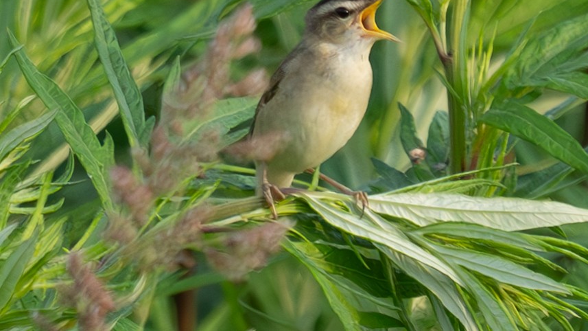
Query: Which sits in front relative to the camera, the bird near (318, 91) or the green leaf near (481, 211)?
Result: the green leaf
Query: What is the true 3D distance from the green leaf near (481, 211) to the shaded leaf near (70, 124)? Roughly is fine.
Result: 12 cm
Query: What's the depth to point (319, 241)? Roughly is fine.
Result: 50 cm
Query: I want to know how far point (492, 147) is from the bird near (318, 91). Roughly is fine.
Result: 10 cm
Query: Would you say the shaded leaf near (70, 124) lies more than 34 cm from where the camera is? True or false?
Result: true
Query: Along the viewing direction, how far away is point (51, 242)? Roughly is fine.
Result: 48 cm
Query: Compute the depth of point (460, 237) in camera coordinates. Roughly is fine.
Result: 50 cm
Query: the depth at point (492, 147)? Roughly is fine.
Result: 54 cm
